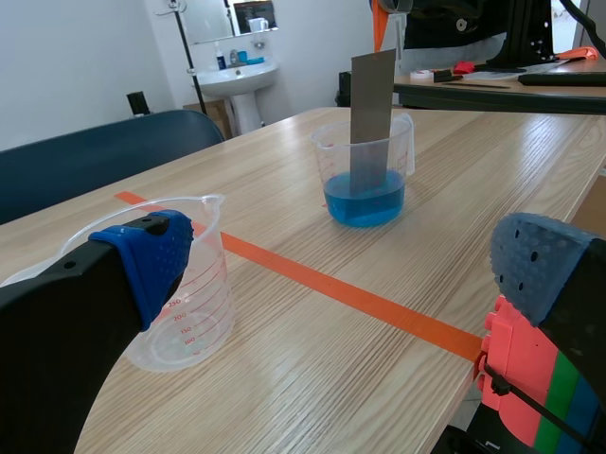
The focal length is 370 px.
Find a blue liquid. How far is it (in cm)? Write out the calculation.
Location: (375, 207)
Opposite edges: (326, 201), (403, 196)
Apparent size = sqrt((403 - 326)**2 + (201 - 196)**2) = 77 px
Actual size ~ 7.3 cm
Depth = focal length * actual size / apparent size = 370 * 7.3 / 77 = 35.1 cm
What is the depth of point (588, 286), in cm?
7.4
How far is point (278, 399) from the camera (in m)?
0.204
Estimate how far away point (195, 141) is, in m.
0.724
